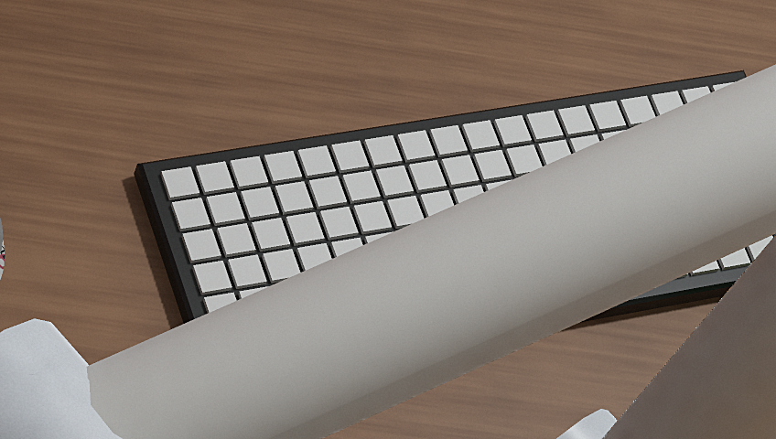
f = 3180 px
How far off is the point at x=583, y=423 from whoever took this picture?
about 1.40 m
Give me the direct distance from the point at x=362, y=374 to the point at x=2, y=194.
about 0.54 m
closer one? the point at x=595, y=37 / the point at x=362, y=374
the point at x=362, y=374
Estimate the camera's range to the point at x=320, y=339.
about 1.12 m
